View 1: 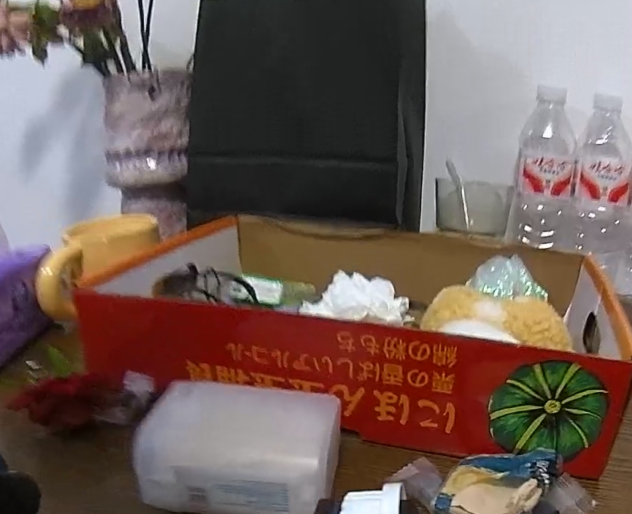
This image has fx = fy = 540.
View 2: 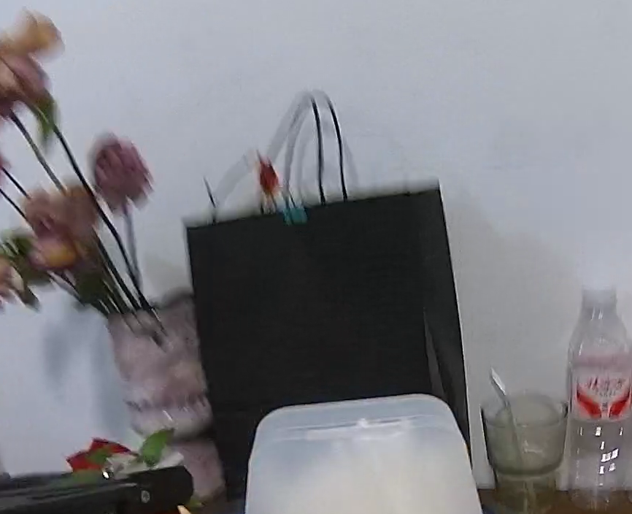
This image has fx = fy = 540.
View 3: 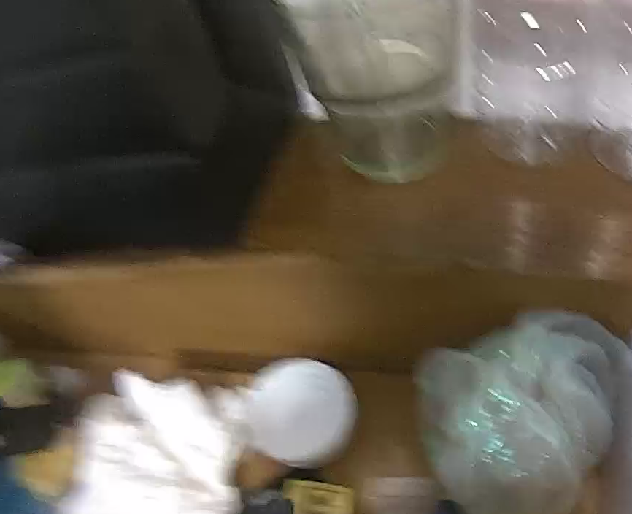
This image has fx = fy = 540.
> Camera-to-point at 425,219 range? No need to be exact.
about 268 mm
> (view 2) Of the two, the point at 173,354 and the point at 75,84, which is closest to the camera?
the point at 173,354
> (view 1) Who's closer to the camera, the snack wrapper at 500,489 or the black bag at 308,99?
the snack wrapper
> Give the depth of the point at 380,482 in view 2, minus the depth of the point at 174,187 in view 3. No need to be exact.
-150 mm
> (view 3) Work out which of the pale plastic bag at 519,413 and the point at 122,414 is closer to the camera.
the pale plastic bag at 519,413
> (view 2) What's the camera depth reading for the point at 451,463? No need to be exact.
about 111 mm
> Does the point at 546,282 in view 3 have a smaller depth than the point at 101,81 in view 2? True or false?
true
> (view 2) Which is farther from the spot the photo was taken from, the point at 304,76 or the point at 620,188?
the point at 304,76
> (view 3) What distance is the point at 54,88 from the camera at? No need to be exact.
about 223 mm
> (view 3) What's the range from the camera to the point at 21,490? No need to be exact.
about 175 mm
